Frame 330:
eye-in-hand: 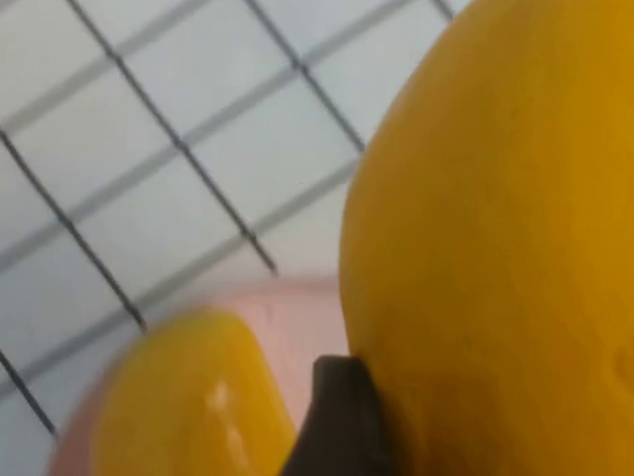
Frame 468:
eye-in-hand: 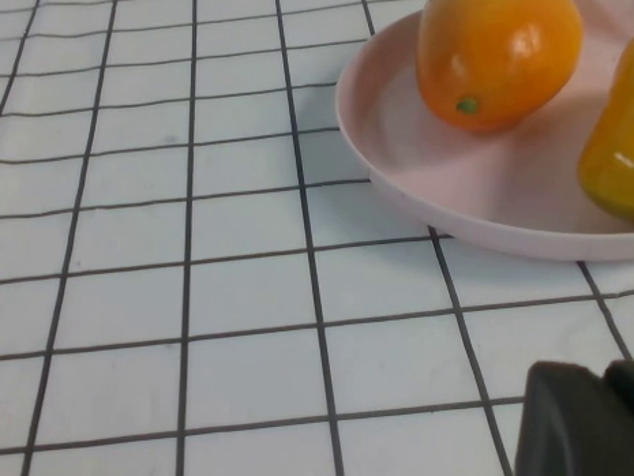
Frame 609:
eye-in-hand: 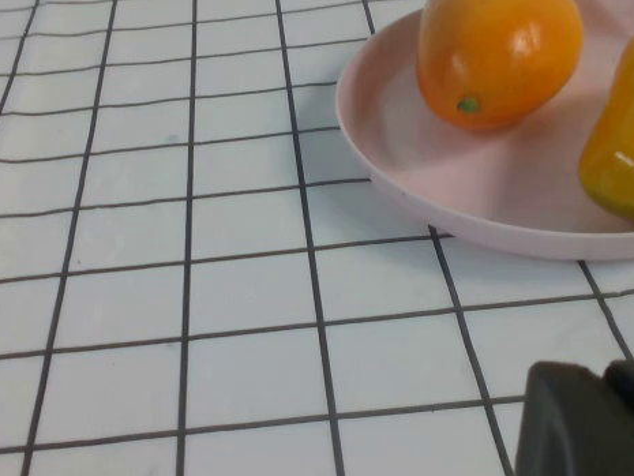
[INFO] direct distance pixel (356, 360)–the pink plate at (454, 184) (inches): 3.9
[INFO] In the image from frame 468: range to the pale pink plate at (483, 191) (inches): 13.3
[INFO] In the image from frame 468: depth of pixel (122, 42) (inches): 18.2
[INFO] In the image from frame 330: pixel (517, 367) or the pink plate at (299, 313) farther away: pink plate at (299, 313)
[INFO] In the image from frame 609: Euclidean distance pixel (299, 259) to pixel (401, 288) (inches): 1.6
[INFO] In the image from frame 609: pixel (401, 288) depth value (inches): 11.9
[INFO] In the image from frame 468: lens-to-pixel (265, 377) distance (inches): 10.9
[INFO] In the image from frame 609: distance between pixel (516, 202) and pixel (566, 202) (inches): 0.7
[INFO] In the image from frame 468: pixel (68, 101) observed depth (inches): 16.5
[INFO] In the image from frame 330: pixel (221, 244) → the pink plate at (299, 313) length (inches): 1.4
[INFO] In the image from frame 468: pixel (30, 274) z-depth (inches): 12.8
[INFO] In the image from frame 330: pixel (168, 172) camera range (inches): 10.8
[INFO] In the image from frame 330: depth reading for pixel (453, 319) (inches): 3.4
